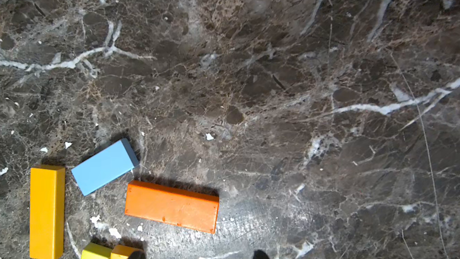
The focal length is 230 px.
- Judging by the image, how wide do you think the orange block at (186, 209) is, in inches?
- Approximately 1.3 in
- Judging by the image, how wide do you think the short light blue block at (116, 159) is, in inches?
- Approximately 1.1 in
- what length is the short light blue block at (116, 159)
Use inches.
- Approximately 2.5 in
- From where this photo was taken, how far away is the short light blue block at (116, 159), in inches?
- Approximately 8.7 in
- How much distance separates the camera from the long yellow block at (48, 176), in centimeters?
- Approximately 23.2 cm
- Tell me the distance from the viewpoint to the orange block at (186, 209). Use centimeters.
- Approximately 21.5 cm
